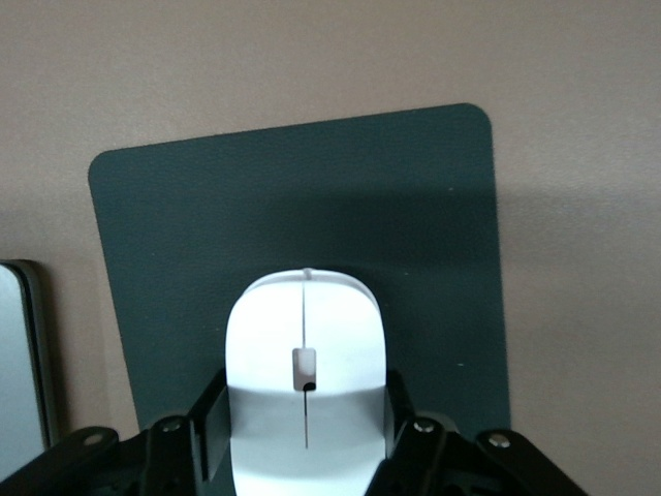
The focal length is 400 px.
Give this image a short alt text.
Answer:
Black gripper fingers on either side of a white mouse on a dark mat.
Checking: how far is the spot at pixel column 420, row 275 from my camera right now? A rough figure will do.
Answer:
0.17m
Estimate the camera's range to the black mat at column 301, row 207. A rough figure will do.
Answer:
0.16m
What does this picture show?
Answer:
A white computer mouse sits on a dark mat between black gripper fingers, with part of a pale, dark-edged object at the left on a beige surface.
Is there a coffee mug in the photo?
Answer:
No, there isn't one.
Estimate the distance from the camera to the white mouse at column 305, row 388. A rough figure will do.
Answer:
0.14m
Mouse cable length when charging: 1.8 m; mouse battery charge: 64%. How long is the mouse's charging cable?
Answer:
1.8 m
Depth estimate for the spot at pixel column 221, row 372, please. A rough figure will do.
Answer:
0.16m
